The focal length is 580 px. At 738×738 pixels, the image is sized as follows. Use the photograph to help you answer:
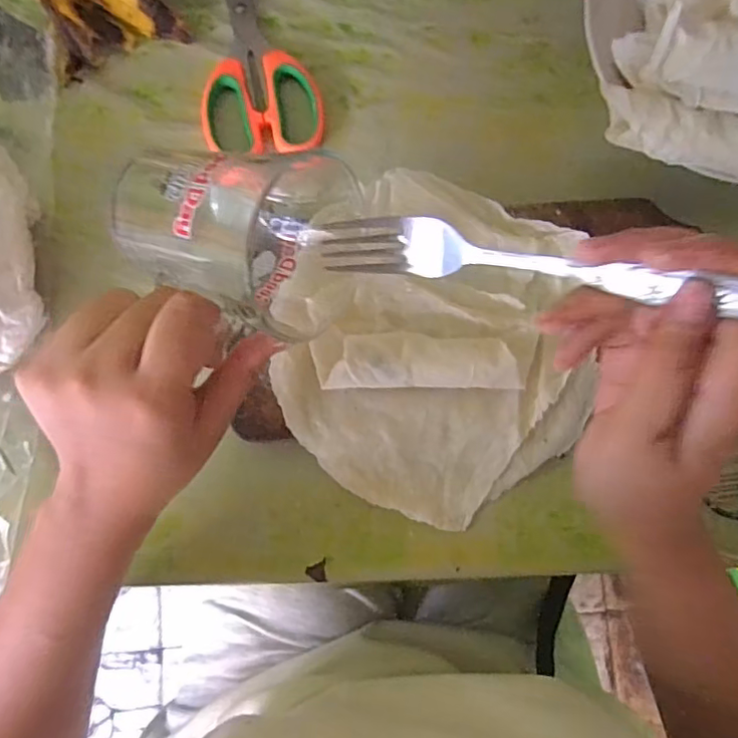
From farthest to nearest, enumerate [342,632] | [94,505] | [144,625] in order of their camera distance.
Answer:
[144,625] > [342,632] > [94,505]

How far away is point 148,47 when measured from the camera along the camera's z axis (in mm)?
403

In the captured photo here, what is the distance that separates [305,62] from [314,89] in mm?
20

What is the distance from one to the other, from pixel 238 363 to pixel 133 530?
92 mm

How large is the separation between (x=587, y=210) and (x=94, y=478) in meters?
0.311

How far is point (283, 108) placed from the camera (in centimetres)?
38.9

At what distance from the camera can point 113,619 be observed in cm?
104.1

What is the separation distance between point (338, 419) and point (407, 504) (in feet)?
0.217

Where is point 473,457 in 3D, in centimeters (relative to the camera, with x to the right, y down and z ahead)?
(6.3, 5.4, 34.1)

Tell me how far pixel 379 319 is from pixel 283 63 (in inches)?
7.28

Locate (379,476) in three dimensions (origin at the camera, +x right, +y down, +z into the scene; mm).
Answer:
(7, 66, 343)

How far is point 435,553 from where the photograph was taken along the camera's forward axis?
339 millimetres

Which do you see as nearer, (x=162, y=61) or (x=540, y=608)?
(x=162, y=61)

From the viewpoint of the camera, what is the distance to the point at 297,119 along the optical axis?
0.387 m

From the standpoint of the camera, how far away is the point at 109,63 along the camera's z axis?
402mm

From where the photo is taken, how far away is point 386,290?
346mm

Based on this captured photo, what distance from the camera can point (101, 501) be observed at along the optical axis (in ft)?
0.820

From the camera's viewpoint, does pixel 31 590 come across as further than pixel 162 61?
No

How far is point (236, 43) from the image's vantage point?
0.401 meters

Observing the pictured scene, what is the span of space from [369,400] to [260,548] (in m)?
0.110

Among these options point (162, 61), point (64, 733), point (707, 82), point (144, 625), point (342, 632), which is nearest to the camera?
point (64, 733)

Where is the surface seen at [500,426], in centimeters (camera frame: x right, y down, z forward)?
(7.8, 3.5, 33.7)

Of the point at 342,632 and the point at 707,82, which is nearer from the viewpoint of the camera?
the point at 707,82
